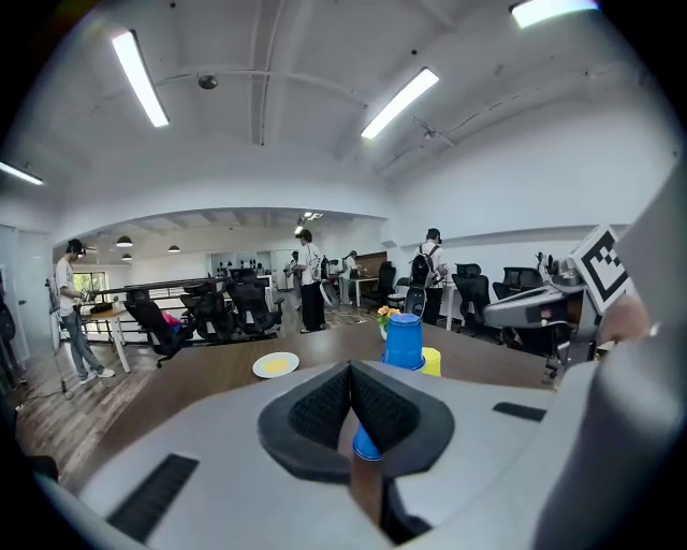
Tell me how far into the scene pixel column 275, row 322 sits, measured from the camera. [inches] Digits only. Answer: 76
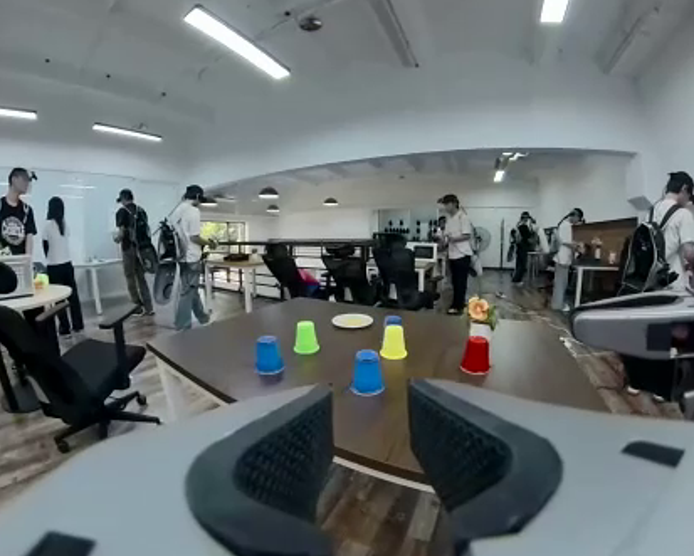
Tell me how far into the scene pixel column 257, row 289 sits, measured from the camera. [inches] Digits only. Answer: 176
